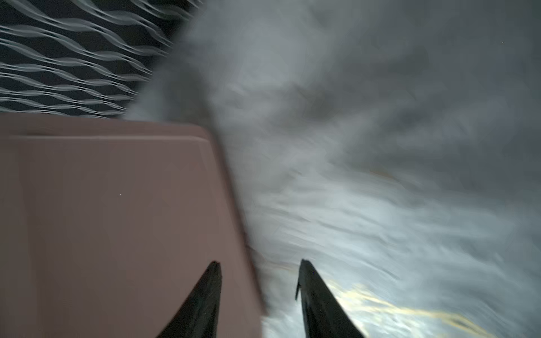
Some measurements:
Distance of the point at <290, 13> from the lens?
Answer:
It's 13.4 cm away.
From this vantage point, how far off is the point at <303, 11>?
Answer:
About 12.8 cm.
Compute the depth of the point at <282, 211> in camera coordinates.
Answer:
Estimated at 15.6 cm.
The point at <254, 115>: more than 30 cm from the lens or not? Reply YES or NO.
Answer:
NO
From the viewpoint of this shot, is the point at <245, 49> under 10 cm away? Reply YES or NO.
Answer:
NO
